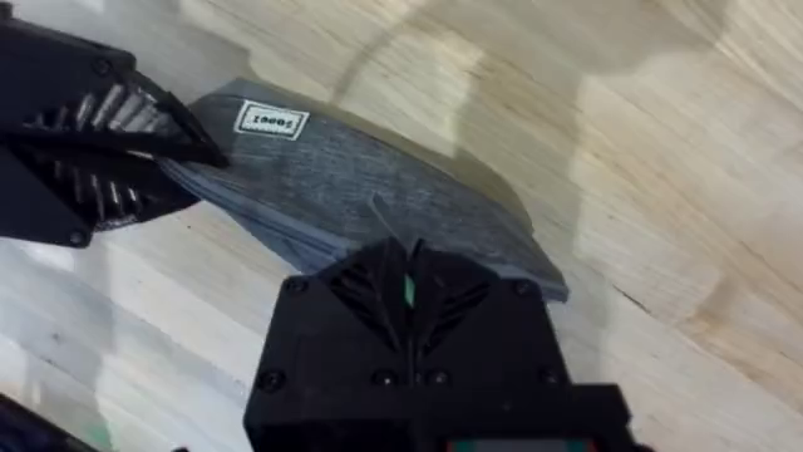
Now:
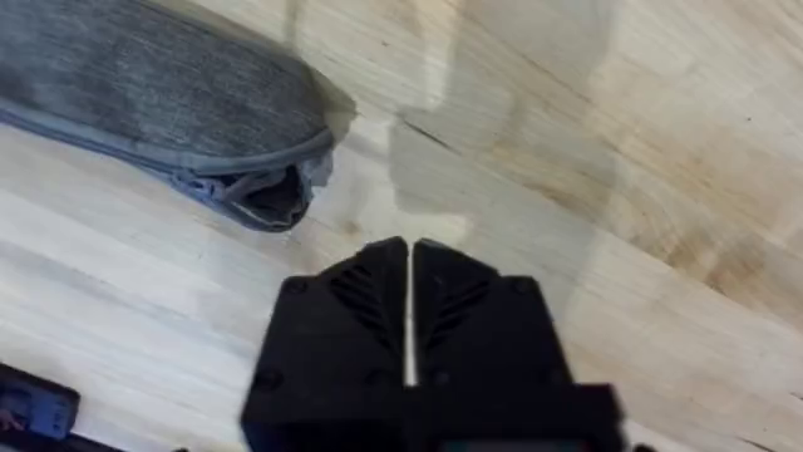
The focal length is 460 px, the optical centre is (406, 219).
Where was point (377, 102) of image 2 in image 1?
[590, 265]
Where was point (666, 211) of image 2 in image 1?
out of view
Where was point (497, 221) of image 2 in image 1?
[684, 388]
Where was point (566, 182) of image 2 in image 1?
[763, 359]
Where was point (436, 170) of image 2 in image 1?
[632, 332]
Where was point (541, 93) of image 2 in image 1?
[752, 276]
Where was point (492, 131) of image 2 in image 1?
[697, 303]
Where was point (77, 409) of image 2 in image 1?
out of view
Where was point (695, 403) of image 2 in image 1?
out of view
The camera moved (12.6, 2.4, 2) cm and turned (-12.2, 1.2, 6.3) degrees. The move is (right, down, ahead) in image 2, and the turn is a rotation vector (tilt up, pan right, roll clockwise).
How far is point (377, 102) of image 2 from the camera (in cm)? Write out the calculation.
Same point in image 1: (590, 265)
Lens distortion: small
With the camera's turn undone = (590, 265) rotated by (12.2, -1.2, -6.3) degrees = (579, 147)
Shift in x = 579 − 377 = 202 px
Pixels from centre = 579 − 406 = 173 px
Depth = (focal length × move right − pixels from centre × move ahead) / shift = (460 × 12.6 − 173 × 2) / 202 = (5796 − 346) / 202 = 5450 / 202 = 27.0 cm
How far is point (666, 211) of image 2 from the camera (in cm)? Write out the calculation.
Same point in image 1: out of view, so can't triangulate
Depth by eye ≈ 29.1 cm
